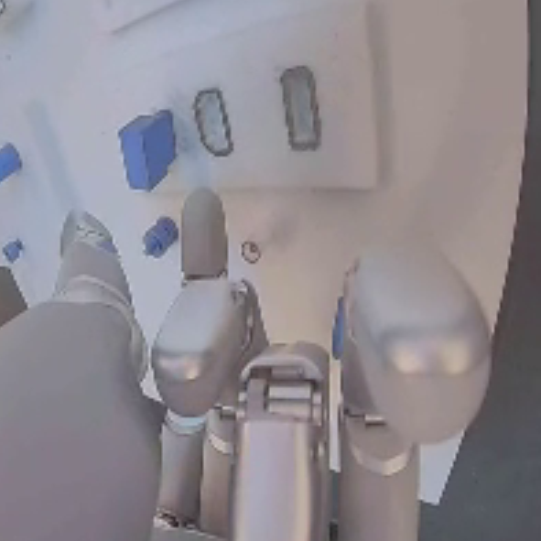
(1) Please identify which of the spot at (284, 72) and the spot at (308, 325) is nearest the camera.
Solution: the spot at (284, 72)
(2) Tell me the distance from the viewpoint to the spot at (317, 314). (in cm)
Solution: 18.9 centimetres
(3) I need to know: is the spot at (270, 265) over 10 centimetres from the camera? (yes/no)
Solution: yes
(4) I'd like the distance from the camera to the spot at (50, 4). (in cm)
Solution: 14.9 centimetres
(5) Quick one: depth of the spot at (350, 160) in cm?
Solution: 13.7 centimetres
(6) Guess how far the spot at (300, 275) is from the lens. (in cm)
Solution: 18.1 centimetres
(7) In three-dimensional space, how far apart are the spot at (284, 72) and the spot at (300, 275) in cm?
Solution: 7.7 centimetres
